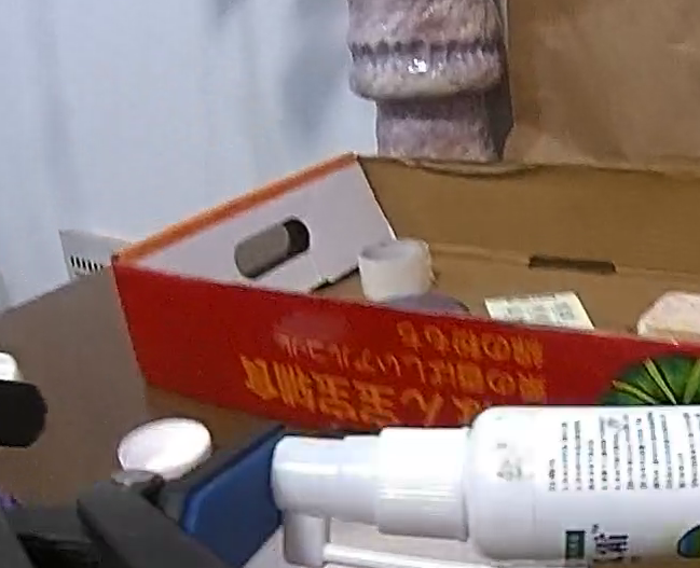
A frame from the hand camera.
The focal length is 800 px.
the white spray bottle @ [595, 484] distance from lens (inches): 4
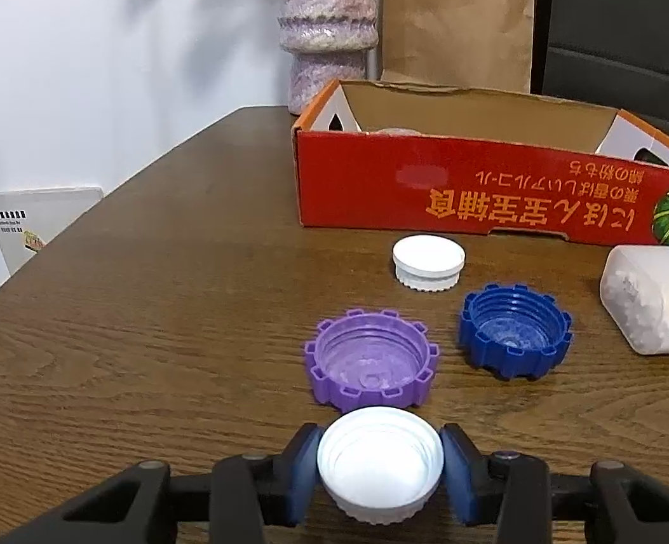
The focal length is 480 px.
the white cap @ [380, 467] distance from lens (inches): 5
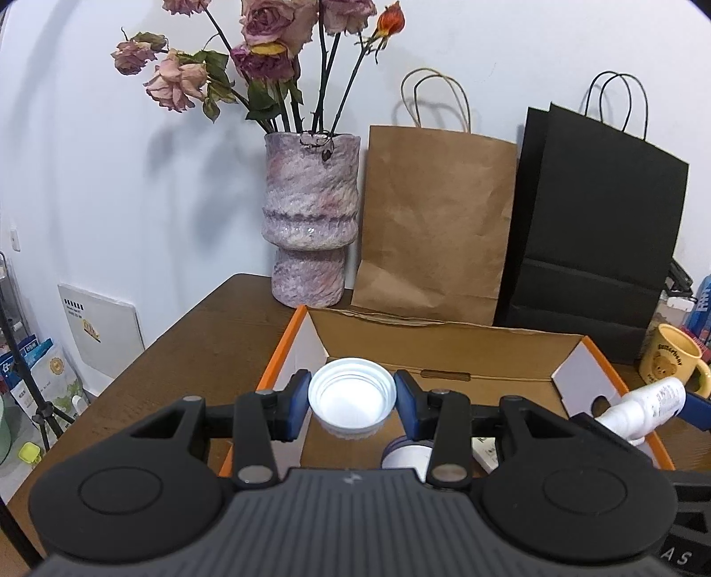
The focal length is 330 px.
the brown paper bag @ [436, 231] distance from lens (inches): 16
